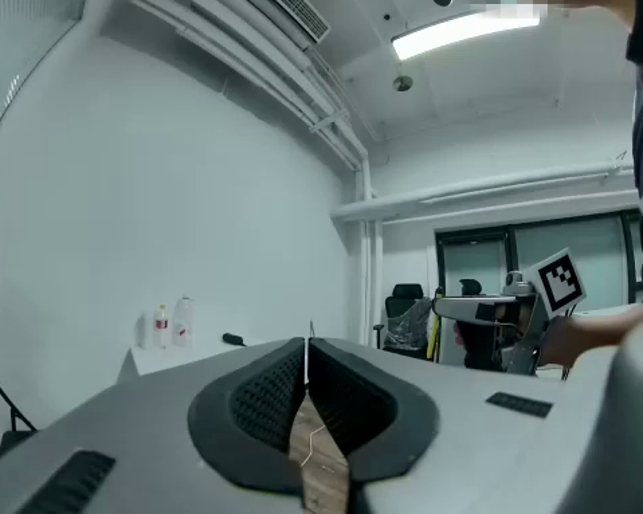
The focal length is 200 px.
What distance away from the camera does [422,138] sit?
7.771 ft

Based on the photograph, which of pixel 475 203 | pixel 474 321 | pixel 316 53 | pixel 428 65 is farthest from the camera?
pixel 475 203

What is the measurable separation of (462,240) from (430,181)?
87.5 centimetres

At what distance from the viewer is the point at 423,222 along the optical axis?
245.6 centimetres

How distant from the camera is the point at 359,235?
2919mm

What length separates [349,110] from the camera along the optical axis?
2.213m

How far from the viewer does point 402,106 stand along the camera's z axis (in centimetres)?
222.4

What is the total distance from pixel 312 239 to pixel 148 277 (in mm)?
1619

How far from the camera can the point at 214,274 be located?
1.295m

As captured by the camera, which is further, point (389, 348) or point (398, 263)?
point (398, 263)

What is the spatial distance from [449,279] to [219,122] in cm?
313.0

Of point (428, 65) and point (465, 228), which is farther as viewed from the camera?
point (465, 228)

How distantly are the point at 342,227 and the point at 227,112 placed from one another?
2044 mm

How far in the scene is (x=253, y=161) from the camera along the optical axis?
1606mm

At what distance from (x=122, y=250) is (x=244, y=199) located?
3.156 feet

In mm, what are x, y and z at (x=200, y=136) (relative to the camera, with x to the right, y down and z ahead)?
(-890, -890, 1190)

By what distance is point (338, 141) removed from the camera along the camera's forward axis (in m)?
2.188

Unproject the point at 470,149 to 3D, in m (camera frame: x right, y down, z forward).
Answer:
(1.900, -1.297, 2.040)

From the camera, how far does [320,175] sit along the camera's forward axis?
2.477 meters

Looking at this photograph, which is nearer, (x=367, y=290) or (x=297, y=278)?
(x=297, y=278)

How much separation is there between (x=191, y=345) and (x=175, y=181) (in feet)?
3.474

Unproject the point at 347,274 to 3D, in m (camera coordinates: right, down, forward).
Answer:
(0.363, 0.250, 2.879)

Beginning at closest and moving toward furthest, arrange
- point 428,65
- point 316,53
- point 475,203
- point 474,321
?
point 474,321 < point 316,53 < point 428,65 < point 475,203
